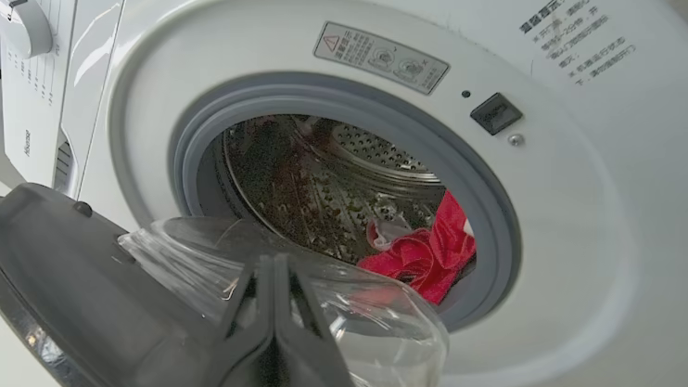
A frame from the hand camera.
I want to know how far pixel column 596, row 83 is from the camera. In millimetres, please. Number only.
249
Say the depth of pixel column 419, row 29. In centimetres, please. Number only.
27.1
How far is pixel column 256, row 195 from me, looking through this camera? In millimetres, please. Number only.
648
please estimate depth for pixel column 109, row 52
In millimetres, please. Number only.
330
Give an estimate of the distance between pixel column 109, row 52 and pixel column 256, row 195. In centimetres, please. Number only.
34.0
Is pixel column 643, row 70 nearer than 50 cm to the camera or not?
yes
